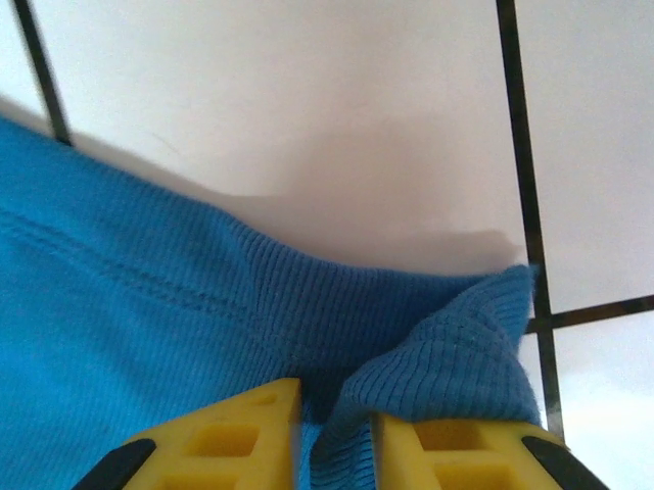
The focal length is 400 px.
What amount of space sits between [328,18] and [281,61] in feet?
0.043

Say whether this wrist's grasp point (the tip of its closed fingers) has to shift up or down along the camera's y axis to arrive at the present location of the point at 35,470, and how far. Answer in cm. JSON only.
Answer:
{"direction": "down", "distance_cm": 2.1}

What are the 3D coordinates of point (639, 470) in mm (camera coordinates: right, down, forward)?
(80, 56, 102)

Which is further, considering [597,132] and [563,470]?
[597,132]

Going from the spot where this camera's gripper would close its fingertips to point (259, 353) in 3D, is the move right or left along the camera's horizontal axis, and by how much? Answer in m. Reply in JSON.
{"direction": "left", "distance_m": 0.018}

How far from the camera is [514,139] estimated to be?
89mm

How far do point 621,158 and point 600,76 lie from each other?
0.019 m

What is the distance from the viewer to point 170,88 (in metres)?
0.087

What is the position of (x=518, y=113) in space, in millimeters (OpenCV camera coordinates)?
(42, -30, 88)

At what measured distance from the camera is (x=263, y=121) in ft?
0.289

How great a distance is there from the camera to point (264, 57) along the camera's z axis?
8.6 cm

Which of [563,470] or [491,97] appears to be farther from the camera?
[491,97]

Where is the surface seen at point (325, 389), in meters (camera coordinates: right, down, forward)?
(0.000, 0.033, 0.094)

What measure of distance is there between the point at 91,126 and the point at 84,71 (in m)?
0.011

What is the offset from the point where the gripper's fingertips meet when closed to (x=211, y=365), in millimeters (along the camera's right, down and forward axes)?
(-29, -7, 0)

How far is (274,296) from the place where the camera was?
0.091 m

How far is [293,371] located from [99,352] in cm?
4.6

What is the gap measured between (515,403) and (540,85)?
0.066 metres

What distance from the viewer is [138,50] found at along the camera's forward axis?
0.085 meters

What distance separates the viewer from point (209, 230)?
91 millimetres

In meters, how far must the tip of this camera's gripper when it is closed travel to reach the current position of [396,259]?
0.035

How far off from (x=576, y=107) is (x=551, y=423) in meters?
0.076

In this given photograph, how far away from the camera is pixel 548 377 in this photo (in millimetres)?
98

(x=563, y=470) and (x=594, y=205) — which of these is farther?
(x=594, y=205)

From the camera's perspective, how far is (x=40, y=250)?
91 mm
